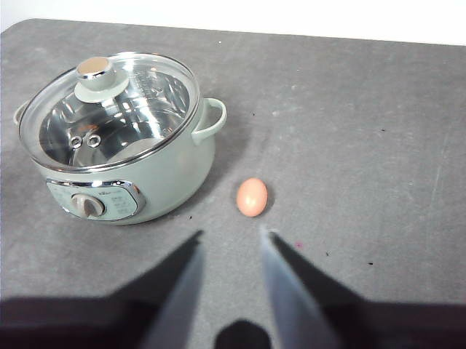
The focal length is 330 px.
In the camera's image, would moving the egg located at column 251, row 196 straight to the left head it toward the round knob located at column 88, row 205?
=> yes
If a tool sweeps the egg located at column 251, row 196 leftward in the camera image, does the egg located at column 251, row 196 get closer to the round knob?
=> yes
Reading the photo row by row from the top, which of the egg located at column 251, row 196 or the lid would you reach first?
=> the lid
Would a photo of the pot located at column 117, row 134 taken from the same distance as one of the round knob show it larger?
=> yes
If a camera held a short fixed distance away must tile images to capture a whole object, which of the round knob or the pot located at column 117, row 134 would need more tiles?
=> the pot
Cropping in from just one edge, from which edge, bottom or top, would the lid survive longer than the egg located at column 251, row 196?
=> bottom
